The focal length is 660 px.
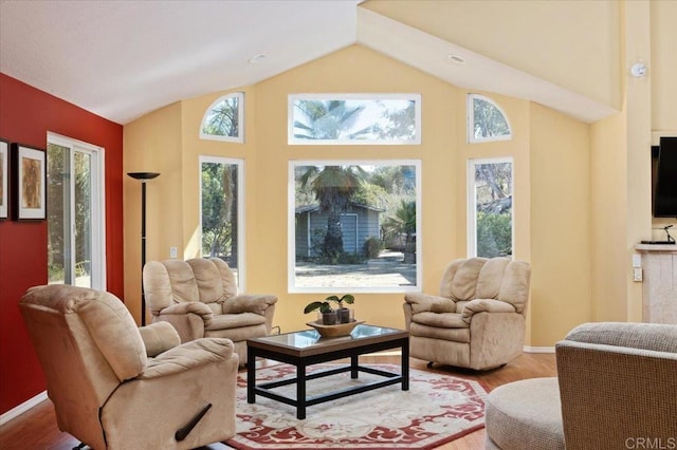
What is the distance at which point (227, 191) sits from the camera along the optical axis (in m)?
7.57

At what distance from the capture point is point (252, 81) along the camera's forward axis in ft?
24.5

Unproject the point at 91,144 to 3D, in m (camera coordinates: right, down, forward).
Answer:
(-2.38, -0.78, 6.35)

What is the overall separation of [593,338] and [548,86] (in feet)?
14.8

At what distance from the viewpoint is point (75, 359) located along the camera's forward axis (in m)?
3.41

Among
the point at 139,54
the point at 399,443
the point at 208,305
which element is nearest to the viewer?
the point at 399,443

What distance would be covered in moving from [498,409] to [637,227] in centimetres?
376

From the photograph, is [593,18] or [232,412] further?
[593,18]

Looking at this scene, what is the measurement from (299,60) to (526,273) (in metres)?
3.37

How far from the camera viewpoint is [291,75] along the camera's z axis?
7.59 meters

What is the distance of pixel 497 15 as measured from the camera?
6152 mm

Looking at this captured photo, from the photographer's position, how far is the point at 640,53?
239 inches

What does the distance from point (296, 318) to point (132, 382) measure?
418 centimetres

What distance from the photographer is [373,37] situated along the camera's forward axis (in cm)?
707

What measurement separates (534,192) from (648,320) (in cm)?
182

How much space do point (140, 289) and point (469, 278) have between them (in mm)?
3520

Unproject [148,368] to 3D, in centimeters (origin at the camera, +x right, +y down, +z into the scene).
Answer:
(-103, 78, 358)

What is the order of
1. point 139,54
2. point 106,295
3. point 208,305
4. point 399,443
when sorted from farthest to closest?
point 208,305, point 139,54, point 399,443, point 106,295

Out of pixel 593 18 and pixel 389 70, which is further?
pixel 389 70

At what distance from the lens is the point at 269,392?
497cm

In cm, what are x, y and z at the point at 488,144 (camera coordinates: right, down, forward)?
(168, -91, 741)

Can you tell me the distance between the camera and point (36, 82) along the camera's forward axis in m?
5.04

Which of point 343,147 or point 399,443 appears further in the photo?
point 343,147
